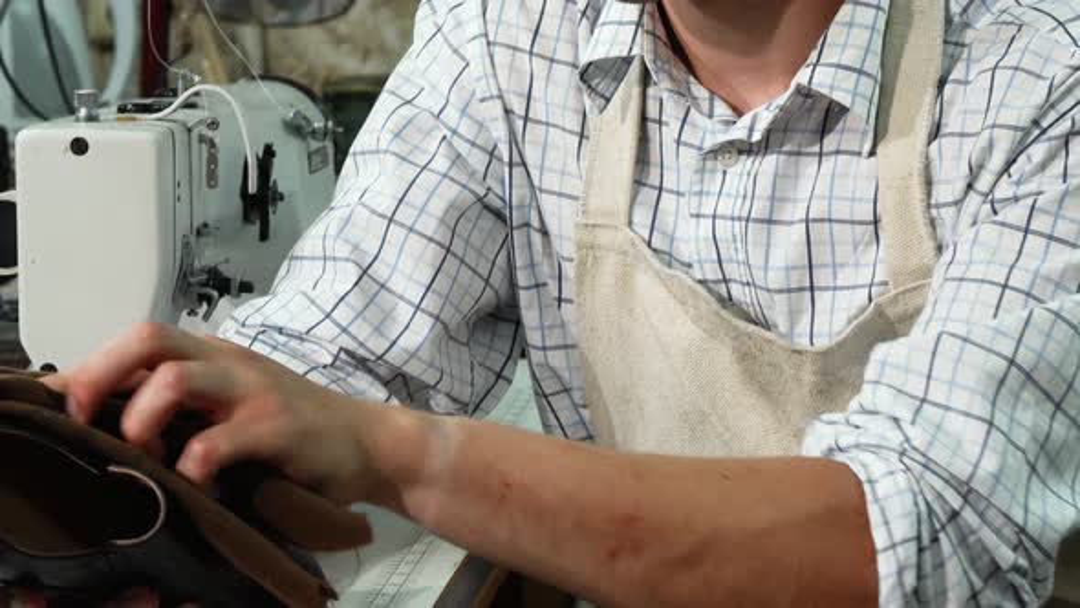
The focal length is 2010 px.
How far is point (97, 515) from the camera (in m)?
0.814
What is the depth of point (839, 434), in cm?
88.7
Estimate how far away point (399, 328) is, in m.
1.083
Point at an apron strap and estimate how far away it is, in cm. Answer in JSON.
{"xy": [615, 152], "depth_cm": 108.7}
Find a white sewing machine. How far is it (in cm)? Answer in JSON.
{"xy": [160, 213], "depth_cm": 121.9}
